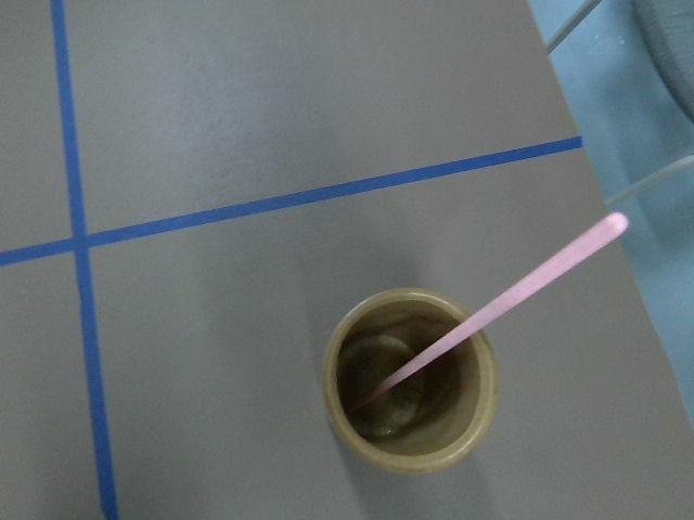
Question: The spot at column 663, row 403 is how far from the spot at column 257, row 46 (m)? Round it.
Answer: about 0.42 meters

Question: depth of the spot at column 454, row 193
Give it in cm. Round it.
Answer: about 40 centimeters

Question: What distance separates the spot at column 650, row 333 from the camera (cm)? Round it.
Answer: about 37 centimeters

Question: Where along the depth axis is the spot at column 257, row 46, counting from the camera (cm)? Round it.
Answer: about 43 centimeters

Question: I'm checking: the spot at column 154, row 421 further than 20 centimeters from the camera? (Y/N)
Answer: Y

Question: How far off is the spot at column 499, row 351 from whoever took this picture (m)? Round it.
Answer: about 0.36 meters

